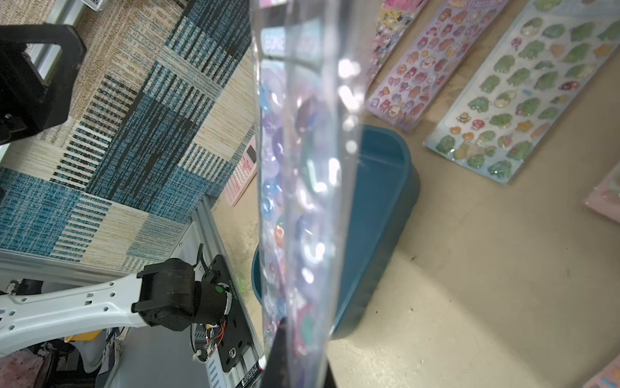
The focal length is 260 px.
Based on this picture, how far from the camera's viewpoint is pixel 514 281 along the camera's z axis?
24.0 centimetres

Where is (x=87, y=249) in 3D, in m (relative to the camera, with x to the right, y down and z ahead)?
(-0.551, 0.128, 0.616)

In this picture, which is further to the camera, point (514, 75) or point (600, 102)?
point (514, 75)

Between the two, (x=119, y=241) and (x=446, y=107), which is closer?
(x=446, y=107)

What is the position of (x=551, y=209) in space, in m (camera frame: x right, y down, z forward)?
(0.210, 0.012, 0.240)

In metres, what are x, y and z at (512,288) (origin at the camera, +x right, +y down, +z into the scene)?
(0.175, 0.075, 0.239)

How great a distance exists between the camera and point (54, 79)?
0.528 feet

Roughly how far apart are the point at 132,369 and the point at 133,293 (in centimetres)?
41.8

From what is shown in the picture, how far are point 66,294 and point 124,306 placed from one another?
0.089 meters

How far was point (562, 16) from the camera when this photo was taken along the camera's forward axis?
0.923 feet

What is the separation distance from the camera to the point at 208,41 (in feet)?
1.792

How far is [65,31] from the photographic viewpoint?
0.148 meters

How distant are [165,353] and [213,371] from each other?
0.645 ft

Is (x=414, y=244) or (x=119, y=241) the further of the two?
(x=119, y=241)

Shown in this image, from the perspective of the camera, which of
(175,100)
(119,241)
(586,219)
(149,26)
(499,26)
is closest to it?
(586,219)

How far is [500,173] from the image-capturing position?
0.271 metres

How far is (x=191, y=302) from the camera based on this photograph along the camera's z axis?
15.73 inches

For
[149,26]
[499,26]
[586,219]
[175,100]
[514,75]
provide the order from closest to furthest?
[586,219], [514,75], [499,26], [149,26], [175,100]

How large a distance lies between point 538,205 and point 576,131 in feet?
0.231

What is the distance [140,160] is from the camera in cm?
58.7

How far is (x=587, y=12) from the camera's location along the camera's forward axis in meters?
0.269

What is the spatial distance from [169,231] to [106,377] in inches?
16.33

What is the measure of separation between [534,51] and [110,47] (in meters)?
0.660
